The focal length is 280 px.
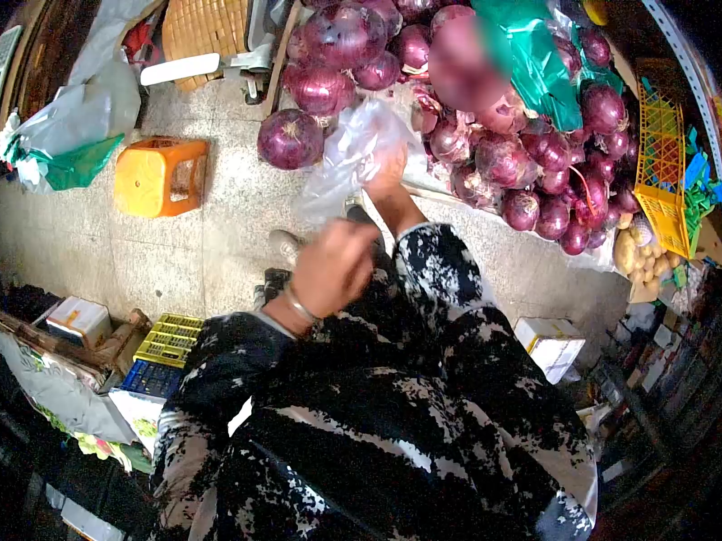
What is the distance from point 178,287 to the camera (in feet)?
3.959

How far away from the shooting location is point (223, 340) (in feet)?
1.054

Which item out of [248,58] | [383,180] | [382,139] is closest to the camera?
[382,139]

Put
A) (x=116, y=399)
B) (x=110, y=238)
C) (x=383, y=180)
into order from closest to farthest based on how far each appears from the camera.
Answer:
(x=383, y=180) → (x=116, y=399) → (x=110, y=238)

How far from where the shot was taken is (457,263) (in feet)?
1.093

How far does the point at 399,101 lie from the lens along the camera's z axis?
40.5 cm

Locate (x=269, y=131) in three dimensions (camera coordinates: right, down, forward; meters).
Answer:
(-0.126, -0.200, 0.345)

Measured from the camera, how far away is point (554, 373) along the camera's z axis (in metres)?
1.517

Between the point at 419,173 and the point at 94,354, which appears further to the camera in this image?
the point at 94,354

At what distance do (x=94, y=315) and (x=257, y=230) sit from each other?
1.331 meters

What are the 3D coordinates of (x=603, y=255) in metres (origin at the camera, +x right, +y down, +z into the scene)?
(0.738, -0.057, 0.600)

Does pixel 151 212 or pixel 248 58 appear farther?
pixel 151 212

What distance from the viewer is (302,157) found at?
36.7cm

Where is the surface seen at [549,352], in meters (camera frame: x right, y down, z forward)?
(1.199, 0.496, 1.401)

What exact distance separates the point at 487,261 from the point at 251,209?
46.69 inches

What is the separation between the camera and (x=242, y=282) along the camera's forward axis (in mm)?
1225

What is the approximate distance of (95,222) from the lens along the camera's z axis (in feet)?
3.144

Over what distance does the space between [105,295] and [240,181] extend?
1.193 m

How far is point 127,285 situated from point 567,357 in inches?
110.94

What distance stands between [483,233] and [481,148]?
102.1 cm

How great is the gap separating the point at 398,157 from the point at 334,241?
20.5 centimetres

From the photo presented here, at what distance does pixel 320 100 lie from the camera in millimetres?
323

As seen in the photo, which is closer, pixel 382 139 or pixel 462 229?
pixel 382 139
